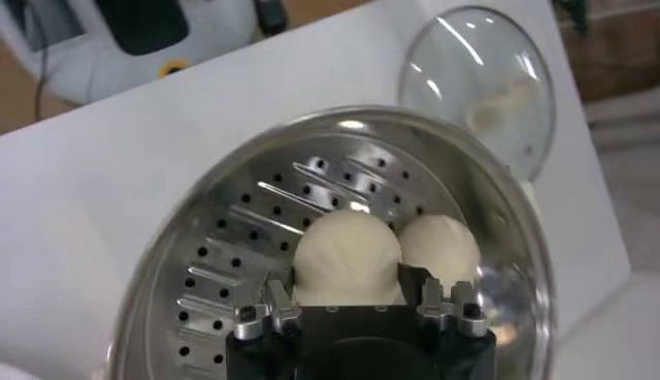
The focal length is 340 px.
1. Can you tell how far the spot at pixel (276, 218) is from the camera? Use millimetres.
Approximately 269 millimetres.
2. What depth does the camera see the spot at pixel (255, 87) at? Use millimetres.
Approximately 394 millimetres.
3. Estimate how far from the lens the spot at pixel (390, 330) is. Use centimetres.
Approximately 14.9 centimetres.
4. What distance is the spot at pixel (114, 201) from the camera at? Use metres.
Approximately 0.348 metres.
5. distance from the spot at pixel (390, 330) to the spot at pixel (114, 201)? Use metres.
Approximately 0.323 metres.
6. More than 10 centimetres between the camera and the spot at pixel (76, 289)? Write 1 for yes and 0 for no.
1
